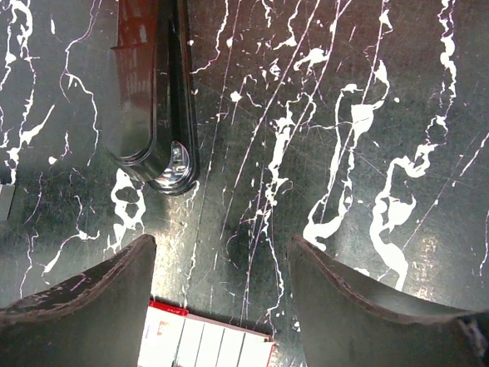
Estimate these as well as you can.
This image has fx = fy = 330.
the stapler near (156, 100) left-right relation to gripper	left
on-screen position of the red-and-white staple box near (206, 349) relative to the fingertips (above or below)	below
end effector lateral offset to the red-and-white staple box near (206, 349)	1.1 centimeters left
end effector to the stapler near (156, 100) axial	5.4 centimeters
